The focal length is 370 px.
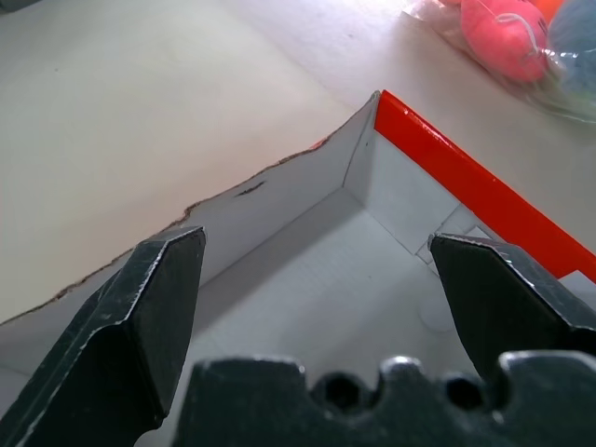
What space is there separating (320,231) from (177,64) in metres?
0.18

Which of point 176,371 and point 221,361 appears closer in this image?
point 221,361

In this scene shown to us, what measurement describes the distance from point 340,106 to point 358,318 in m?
0.17

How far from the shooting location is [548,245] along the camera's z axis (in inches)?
6.38

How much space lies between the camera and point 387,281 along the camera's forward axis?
0.22m

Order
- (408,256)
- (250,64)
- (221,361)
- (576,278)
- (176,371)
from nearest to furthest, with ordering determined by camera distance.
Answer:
(221,361), (176,371), (576,278), (408,256), (250,64)

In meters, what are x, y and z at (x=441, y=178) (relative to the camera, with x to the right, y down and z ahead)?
(0.074, -0.023, 0.186)

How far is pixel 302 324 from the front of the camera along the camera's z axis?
0.648 ft

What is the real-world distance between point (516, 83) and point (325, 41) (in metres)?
0.18

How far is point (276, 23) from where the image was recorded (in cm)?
33.5

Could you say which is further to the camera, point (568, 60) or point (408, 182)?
point (568, 60)

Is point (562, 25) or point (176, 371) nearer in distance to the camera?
point (176, 371)

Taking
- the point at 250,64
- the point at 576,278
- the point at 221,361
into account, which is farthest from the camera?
the point at 250,64

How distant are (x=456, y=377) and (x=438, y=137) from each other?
0.15m

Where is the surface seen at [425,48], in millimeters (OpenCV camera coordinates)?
(124, -167, 349)

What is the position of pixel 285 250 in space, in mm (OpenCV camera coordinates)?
(-6, 16, 219)

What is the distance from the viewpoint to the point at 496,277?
72 mm

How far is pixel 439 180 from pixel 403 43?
223mm

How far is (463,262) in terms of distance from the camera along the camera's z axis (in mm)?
86

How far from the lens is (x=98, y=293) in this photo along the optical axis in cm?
6.3

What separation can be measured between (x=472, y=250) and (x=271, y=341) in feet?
0.44

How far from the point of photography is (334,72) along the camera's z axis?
0.31 meters

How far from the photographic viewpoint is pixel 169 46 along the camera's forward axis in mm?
297
